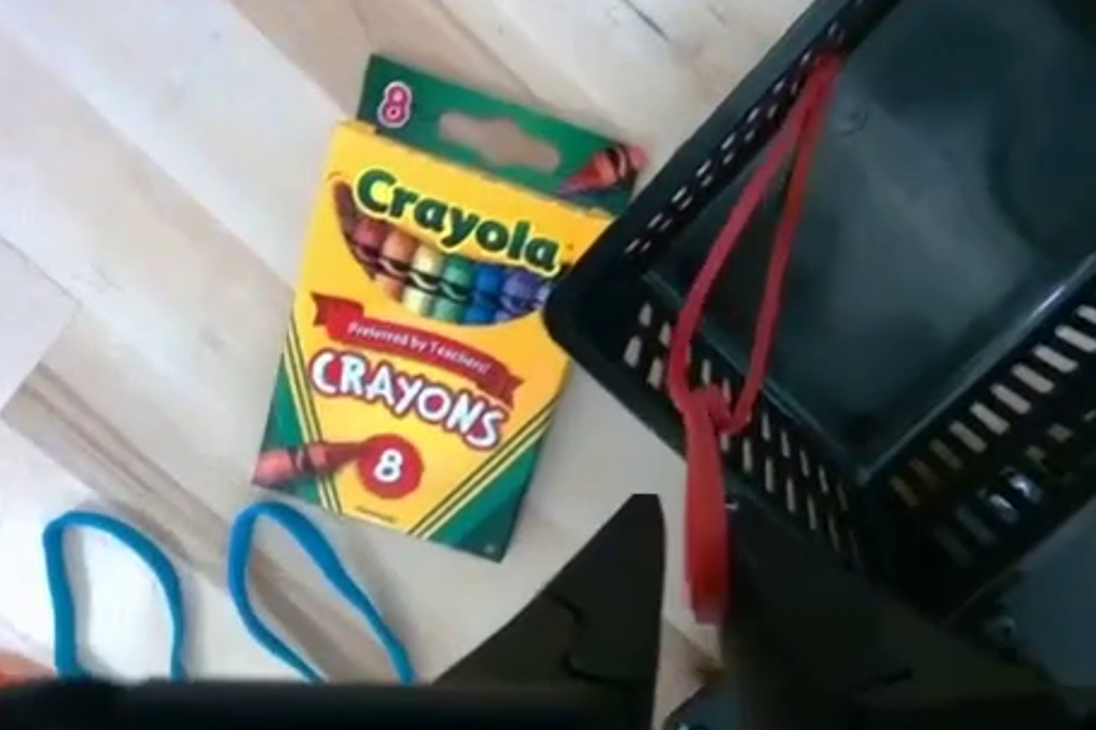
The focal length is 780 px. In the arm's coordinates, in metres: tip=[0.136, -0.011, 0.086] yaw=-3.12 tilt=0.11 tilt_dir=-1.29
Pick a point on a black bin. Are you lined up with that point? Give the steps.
Black bin: pixel (1085, 263)
Where the gripper would land: (671, 423)
Gap right in the image ≈ 0.107 m
Gap up in the image ≈ 0.027 m
Image right, in the arm's axes = (cos(yaw), sin(yaw)) = (cos(-3.12), sin(-3.12)) = (-1.000, -0.022)
Image up, in the arm's axes = (-sin(yaw), cos(yaw)) = (0.022, -1.000)
Move = gap right × image right + gap up × image up = 0.107 × (-1.000, -0.022) + 0.027 × (0.022, -1.000) = (-0.106, -0.029) m
Goal = tip + move = (0.136, -0.011) + (-0.106, -0.029) = (0.030, -0.040) m
Distance to move = √((-0.106)² + (-0.029)²) = 0.110 m
Lined up (within 0.02 m)? 0.110 ≥ 0.02, so no
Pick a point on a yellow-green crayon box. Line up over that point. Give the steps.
Yellow-green crayon box: pixel (458, 215)
Where the gripper would land: (671, 423)
Gap right in the image ≈ -0.050 m
Gap up in the image ≈ 0.039 m
Image right, in the arm's axes = (cos(yaw), sin(yaw)) = (cos(-3.12), sin(-3.12)) = (-1.000, -0.022)
Image up, in the arm's axes = (-sin(yaw), cos(yaw)) = (0.022, -1.000)
Move = gap right × image right + gap up × image up = -0.050 × (-1.000, -0.022) + 0.039 × (0.022, -1.000) = (0.051, -0.038) m
Goal = tip + move = (0.136, -0.011) + (0.051, -0.038) = (0.187, -0.049) m
Distance to move = √(0.051² + (-0.038)²) = 0.064 m
Lined up to begin with (within 0.02 m)? 0.064 ≥ 0.02, so no
